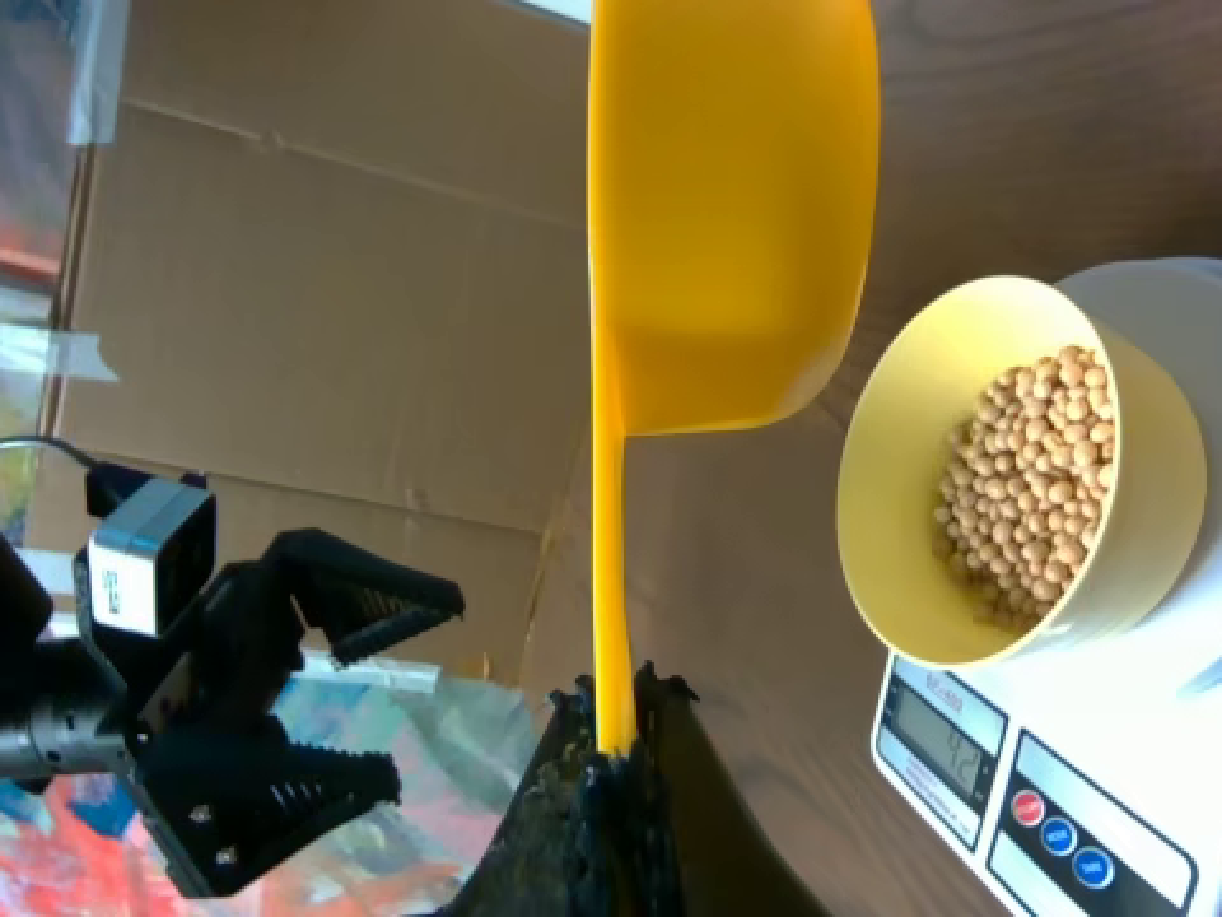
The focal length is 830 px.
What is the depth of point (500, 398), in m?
1.026
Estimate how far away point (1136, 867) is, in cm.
23.4
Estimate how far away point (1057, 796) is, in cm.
26.4
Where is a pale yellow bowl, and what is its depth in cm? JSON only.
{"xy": [1004, 319], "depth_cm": 25.7}
